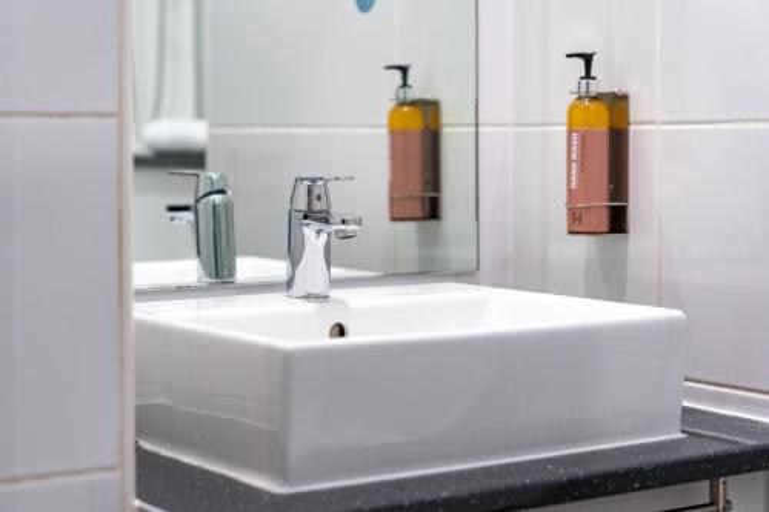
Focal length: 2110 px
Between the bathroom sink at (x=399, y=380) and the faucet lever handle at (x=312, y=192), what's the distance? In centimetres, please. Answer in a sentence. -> The actual distance between the bathroom sink at (x=399, y=380) and the faucet lever handle at (x=312, y=192) is close to 38.9 centimetres.
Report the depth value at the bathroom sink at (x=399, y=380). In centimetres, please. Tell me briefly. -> The depth of the bathroom sink at (x=399, y=380) is 218.0 centimetres.
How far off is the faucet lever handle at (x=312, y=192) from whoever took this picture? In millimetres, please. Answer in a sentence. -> The faucet lever handle at (x=312, y=192) appears at a camera distance of 2496 millimetres.
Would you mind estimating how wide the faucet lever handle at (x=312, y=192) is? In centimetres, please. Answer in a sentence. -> The width across the faucet lever handle at (x=312, y=192) works out to 4.5 centimetres.
